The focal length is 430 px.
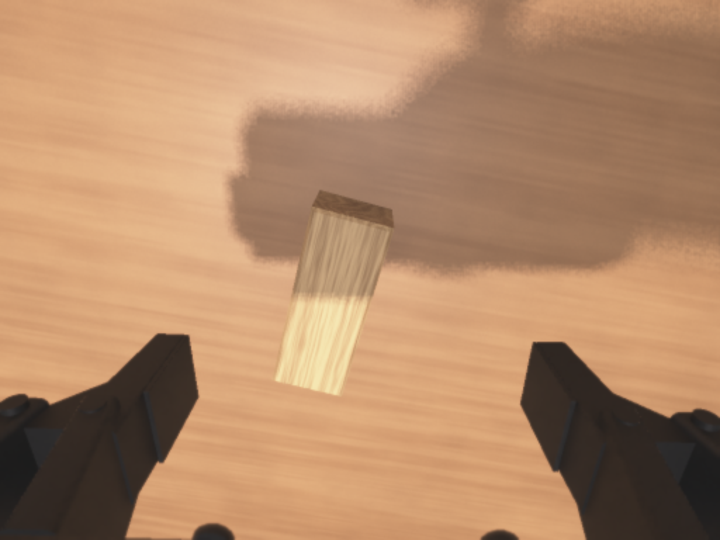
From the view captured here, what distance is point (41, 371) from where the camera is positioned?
23.4 centimetres

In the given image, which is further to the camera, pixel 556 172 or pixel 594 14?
pixel 556 172

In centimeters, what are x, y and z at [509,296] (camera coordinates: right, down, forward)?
(7.2, 1.2, 20.7)

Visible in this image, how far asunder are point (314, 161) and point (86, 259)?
0.120 m

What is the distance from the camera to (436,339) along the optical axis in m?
0.218

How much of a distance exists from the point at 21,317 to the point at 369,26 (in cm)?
21.8

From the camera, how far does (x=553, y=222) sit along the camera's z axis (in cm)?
19.2

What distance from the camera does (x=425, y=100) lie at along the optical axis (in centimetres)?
17.3

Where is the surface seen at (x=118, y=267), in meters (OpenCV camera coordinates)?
(-0.116, -0.001, 0.207)

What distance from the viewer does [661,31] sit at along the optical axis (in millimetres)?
161

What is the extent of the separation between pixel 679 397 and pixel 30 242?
333 mm

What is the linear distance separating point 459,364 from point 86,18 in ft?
0.724

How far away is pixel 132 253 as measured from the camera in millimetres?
204

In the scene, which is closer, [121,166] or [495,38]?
[495,38]

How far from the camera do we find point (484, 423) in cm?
23.8

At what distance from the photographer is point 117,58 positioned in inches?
6.73

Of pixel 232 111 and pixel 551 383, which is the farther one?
pixel 232 111

